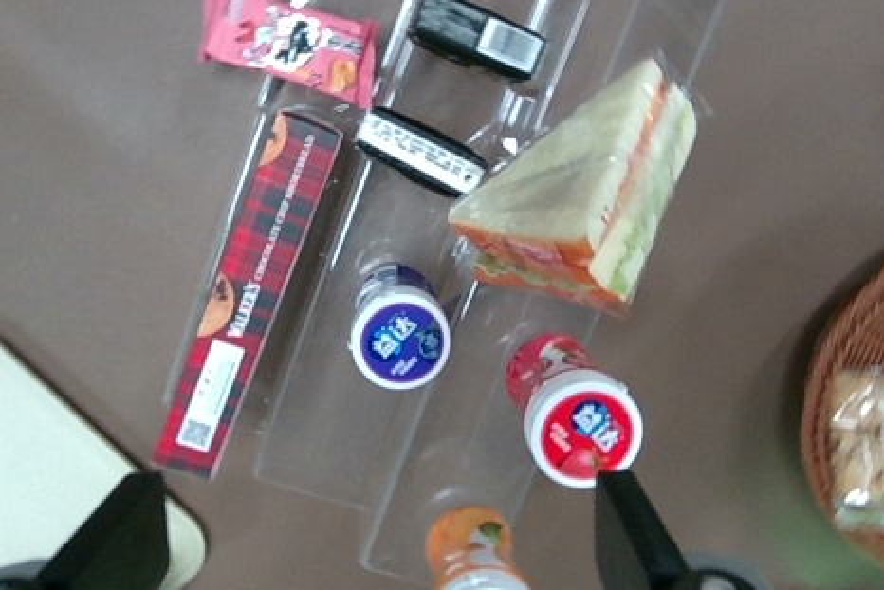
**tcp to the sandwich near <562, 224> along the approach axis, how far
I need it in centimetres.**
Around 16.3 centimetres to go.

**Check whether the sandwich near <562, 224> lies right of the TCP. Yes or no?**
yes

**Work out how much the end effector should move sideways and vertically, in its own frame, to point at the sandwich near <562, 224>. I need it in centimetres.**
It's 6.4 centimetres right and 3.4 centimetres up.

